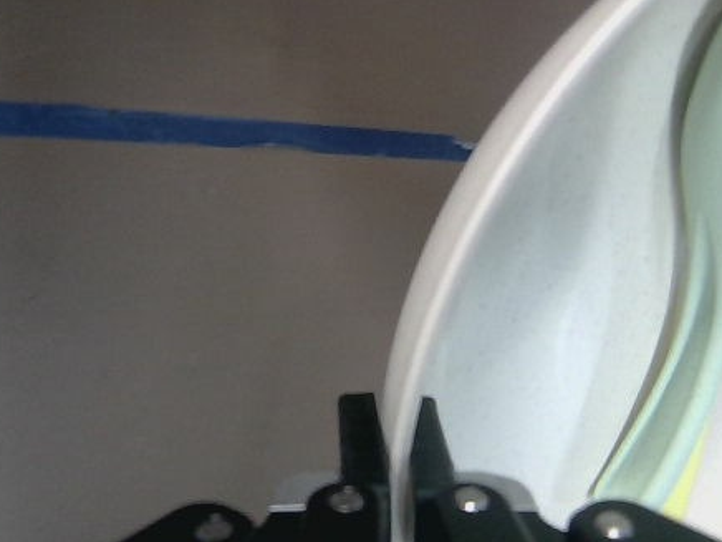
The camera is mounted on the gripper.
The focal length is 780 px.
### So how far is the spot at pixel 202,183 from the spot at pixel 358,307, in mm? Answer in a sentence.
The 3D distance between the spot at pixel 202,183 and the spot at pixel 358,307 comes to 84 millimetres.

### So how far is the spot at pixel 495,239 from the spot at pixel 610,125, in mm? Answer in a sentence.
The 3D distance between the spot at pixel 495,239 and the spot at pixel 610,125 comes to 36 millimetres.

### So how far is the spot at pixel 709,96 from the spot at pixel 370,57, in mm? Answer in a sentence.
The 3D distance between the spot at pixel 709,96 and the spot at pixel 370,57 comes to 114 millimetres.

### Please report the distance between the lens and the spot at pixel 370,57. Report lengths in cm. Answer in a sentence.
The z-distance from the camera to the spot at pixel 370,57 is 25.9 centimetres.

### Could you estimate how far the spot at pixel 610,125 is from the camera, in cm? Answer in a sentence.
Measured from the camera, the spot at pixel 610,125 is 17.1 centimetres away.

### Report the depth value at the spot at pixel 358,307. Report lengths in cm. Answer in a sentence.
The camera sees the spot at pixel 358,307 at a depth of 30.2 centimetres.

